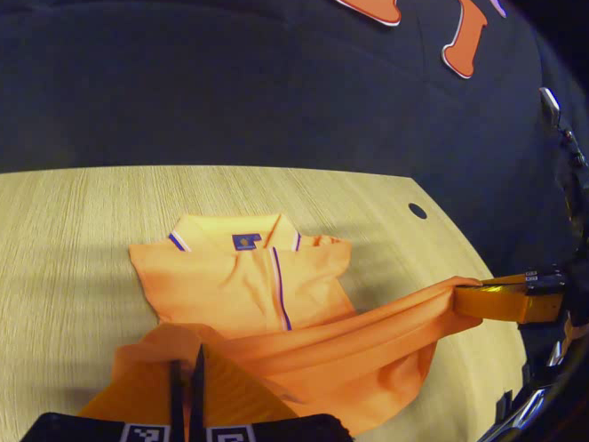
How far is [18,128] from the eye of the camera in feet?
0.812

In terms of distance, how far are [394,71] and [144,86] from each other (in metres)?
0.409

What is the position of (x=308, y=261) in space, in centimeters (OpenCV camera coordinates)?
(2.2, 6.4, 40.0)

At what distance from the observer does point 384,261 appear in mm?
481

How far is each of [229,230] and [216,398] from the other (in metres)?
0.336

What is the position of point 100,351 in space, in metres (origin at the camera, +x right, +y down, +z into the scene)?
(-0.180, 0.152, 0.205)

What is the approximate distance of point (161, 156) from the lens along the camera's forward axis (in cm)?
43.6

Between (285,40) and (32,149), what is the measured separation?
1.429 ft

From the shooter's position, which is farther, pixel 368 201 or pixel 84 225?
pixel 368 201

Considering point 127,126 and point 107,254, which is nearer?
point 107,254

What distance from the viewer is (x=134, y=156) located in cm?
41.1

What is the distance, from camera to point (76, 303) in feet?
0.758

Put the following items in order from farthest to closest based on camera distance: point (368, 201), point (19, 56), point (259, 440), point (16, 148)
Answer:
1. point (368, 201)
2. point (16, 148)
3. point (19, 56)
4. point (259, 440)

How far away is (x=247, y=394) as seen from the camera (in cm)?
9.0

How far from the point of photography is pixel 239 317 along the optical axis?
30.0cm

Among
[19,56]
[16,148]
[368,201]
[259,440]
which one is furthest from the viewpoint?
[368,201]

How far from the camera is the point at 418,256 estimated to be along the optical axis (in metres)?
0.534

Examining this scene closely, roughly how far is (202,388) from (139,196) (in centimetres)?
40.2

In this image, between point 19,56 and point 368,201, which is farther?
point 368,201

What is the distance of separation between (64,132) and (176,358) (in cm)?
41.6

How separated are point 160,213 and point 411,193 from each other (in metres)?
0.660

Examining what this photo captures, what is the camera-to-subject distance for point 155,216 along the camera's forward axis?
1.262ft

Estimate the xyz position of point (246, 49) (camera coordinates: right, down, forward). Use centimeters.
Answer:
(-4.0, -26.5, 32.2)
